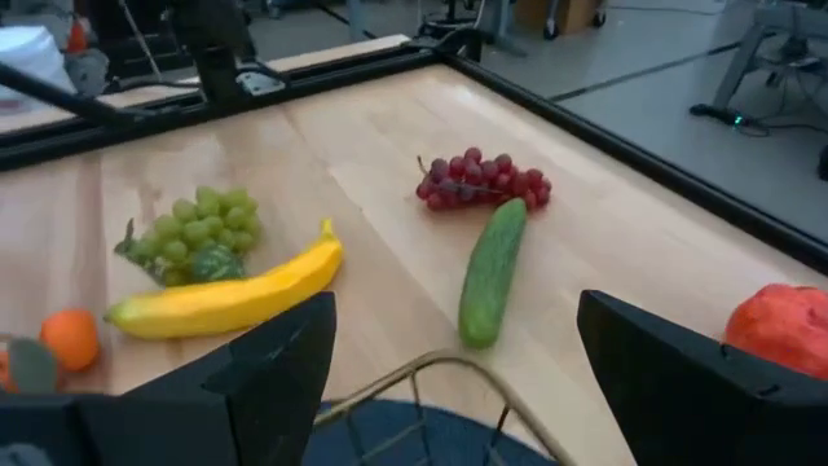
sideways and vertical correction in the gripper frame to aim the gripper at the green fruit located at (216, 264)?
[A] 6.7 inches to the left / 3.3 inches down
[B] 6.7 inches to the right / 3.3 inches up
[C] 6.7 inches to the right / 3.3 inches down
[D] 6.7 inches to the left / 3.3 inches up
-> A
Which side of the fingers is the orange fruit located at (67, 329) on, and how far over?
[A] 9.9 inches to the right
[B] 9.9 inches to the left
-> B
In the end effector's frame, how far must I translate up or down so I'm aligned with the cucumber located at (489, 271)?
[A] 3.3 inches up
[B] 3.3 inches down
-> B
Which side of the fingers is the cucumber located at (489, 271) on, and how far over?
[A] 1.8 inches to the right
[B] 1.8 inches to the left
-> A
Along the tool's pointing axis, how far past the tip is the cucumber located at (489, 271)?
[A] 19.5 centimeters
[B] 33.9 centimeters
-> A
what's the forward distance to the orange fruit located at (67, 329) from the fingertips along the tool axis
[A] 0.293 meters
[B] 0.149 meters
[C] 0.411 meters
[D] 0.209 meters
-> B
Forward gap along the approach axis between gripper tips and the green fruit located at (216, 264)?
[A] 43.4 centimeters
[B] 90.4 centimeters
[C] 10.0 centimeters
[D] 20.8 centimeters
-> D
